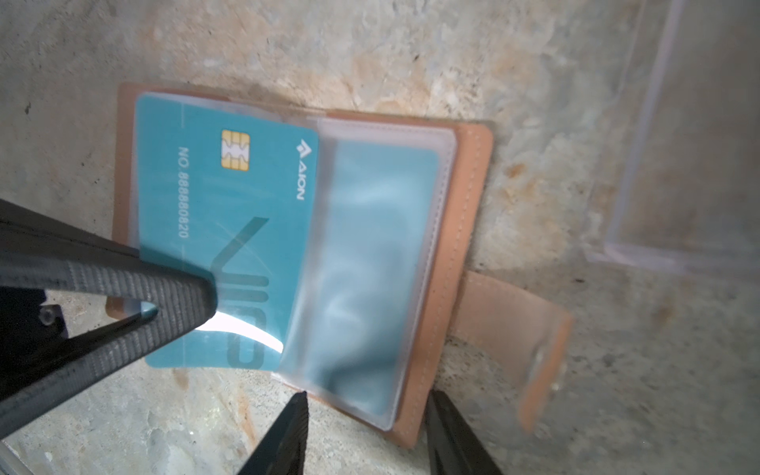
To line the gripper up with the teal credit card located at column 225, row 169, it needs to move 4.9 centimeters to the left.
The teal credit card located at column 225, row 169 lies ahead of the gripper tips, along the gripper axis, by 2.9 centimeters.
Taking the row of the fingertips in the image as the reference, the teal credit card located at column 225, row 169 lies above it.
